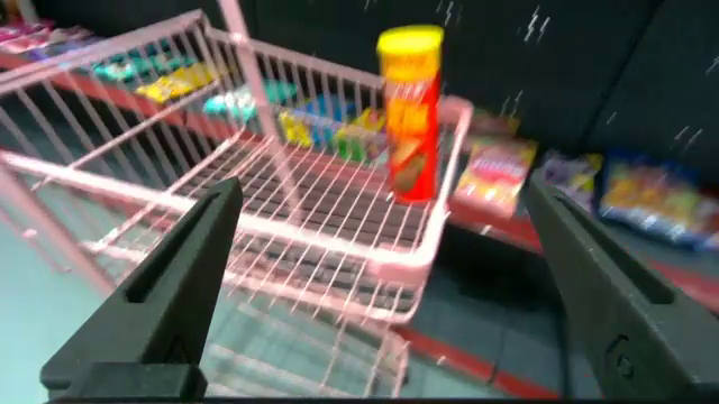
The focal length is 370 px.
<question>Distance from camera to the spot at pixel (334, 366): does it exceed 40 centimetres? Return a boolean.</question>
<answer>true</answer>
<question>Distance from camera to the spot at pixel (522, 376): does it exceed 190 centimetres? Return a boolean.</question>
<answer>false</answer>
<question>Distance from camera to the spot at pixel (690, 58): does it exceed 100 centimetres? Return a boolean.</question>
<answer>false</answer>
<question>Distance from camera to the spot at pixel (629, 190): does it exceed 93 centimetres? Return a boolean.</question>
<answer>false</answer>
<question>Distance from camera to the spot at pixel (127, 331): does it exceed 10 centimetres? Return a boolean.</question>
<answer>false</answer>
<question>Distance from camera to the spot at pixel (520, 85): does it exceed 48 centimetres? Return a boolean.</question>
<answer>true</answer>
